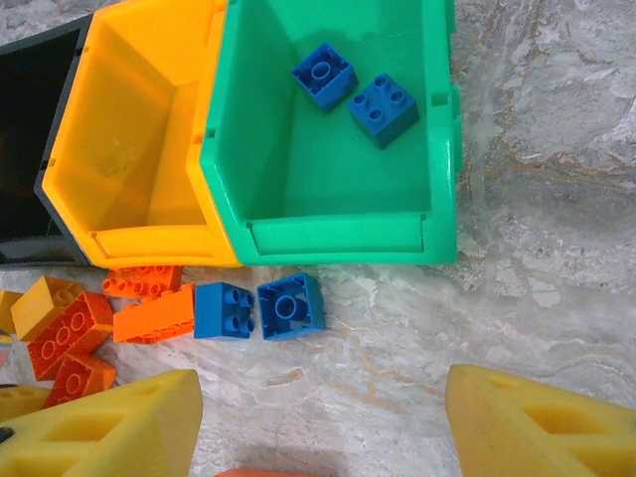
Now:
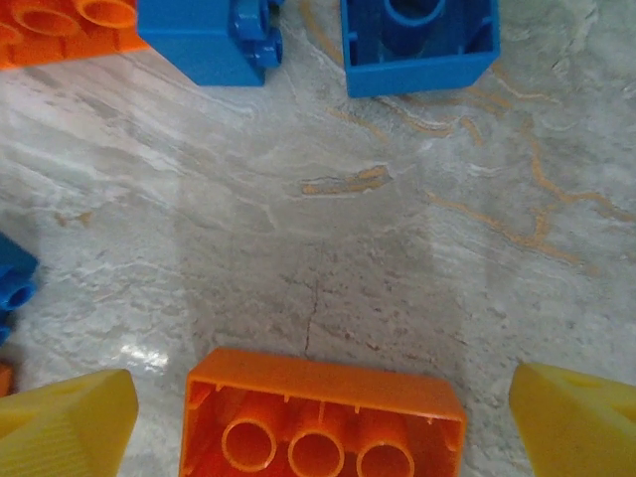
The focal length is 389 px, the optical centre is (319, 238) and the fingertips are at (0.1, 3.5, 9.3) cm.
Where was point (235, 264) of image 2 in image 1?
[242, 424]
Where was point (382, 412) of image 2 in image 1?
out of view
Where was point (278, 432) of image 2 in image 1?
out of view
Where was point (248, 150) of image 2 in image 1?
[245, 367]
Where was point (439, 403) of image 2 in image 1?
out of view
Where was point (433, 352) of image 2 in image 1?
[333, 463]
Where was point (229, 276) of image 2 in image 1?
[239, 430]
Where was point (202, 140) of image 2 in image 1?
[227, 365]
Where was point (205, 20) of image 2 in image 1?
[214, 330]
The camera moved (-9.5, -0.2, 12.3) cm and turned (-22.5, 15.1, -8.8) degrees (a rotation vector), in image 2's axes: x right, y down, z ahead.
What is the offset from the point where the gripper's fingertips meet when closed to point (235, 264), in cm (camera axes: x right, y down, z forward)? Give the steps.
Match in image 1: (242, 424)
Lens distortion: small
Corrected for the turn = (242, 424) rotated by (22.5, -15.1, 8.8) degrees = (123, 246)
Shift in x = 123 - 235 = -112 px
Pixels from centre = 123 - 319 = -196 px
Depth = (focal length × move right - pixels from centre × move ahead) / shift = (389 × (-9.5) - (-196) × 12.3) / (-112) = (-3695.5 - (-2410.8)) / (-112) = -1284.7 / (-112) = 11.5 cm
Right of the camera = (x - centre x) × depth / focal length = (235 - 319) × 11.5 / 389 = -2.5 cm
Down from the camera = (y - centre y) × depth / focal length = (264 - 238) × 11.5 / 389 = 0.8 cm
Offset = (right, down, depth) - fingertips = (-2.5, 0.8, 11.5) - (0.1, 3.5, 9.3) = (-2.6, -2.7, 2.2) cm
Would the fingertips close on that exact spot? no
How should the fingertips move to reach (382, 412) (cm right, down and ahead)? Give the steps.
Match in image 1: out of view, so can't triangulate
Estimated depth ≈ 9.4 cm
Right of the camera = (x - centre x) × depth / focal length = (382 - 319) × 9.4 / 389 = 1.5 cm
Down from the camera = (y - centre y) × depth / focal length = (412 - 238) × 9.4 / 389 = 4.2 cm
Offset = (right, down, depth) - fingertips = (1.5, 4.2, 9.4) - (0.1, 3.5, 9.3) = (1.4, 0.7, 0.1) cm
Would the fingertips close on that exact spot? yes
